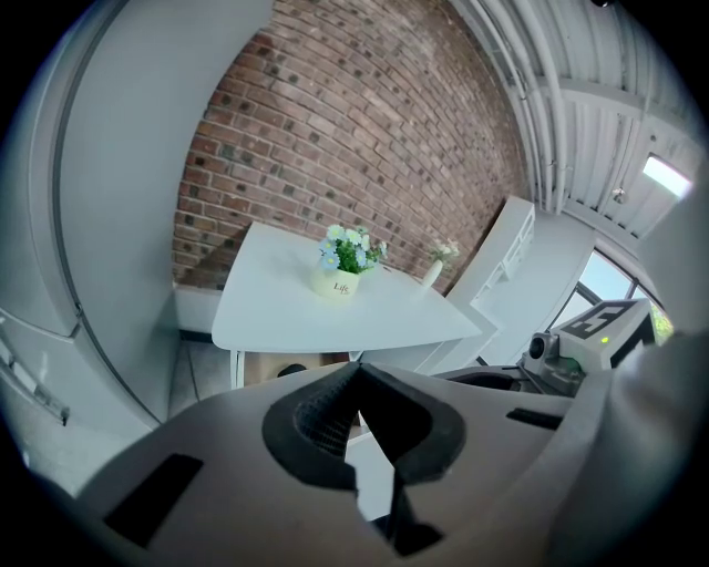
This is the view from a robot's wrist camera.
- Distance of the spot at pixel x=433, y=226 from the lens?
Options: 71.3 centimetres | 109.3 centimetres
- 109.3 centimetres
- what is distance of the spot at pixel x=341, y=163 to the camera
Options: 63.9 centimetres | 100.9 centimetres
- 63.9 centimetres
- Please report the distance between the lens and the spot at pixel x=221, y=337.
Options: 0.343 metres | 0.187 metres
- 0.187 metres
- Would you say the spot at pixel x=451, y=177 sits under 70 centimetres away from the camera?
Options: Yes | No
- No
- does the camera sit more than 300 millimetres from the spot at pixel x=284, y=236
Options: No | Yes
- Yes
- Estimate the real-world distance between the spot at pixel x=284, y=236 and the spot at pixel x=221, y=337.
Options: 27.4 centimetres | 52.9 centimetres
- 52.9 centimetres
